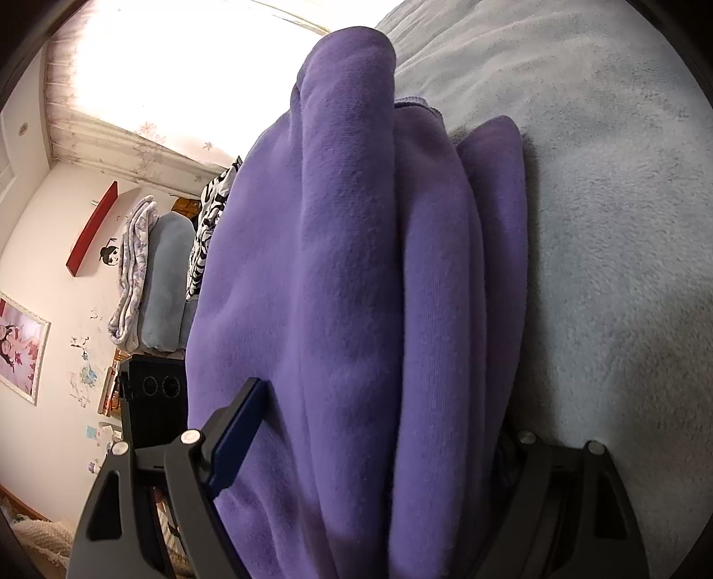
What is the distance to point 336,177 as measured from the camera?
2.61 inches

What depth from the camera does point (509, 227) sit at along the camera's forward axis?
8.3 cm

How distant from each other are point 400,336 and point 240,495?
0.119 m

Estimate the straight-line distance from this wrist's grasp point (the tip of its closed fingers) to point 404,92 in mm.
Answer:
293

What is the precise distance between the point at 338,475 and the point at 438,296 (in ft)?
0.169

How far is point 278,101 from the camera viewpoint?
3.338 feet

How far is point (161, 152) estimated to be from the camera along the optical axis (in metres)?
1.160

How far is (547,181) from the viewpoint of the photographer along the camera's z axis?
8.1 cm

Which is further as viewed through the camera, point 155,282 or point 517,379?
point 155,282

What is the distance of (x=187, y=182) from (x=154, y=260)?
0.896 meters

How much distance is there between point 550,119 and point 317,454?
6.47 inches

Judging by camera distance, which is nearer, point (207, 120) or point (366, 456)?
point (366, 456)

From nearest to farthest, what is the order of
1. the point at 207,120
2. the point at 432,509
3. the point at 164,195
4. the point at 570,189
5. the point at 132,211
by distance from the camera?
the point at 432,509 → the point at 570,189 → the point at 132,211 → the point at 207,120 → the point at 164,195

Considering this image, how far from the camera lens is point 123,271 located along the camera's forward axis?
32.38 inches

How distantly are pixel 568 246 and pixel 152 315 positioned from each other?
3.965ft

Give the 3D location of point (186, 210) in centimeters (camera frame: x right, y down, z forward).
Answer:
(-121.4, -67.9, 157.5)

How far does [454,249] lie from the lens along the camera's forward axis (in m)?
0.062

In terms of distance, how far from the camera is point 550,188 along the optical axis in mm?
80

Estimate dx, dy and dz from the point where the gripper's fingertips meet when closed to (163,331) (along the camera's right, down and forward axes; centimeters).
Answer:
(-78.6, 6.7, 77.1)

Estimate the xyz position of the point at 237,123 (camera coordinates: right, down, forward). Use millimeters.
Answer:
(-643, -976, 1114)

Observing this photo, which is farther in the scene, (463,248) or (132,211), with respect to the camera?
(132,211)

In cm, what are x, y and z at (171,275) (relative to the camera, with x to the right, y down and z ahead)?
(-78.1, -12.9, 95.1)

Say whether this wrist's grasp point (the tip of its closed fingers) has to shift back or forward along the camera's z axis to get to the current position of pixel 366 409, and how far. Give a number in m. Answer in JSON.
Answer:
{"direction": "back", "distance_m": 0.067}

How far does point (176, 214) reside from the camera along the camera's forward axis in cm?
101.4

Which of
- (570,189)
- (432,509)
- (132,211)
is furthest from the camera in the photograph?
(132,211)

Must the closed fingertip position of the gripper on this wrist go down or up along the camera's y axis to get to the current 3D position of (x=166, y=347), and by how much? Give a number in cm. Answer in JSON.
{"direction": "down", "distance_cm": 13.3}

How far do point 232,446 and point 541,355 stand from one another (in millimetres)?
103
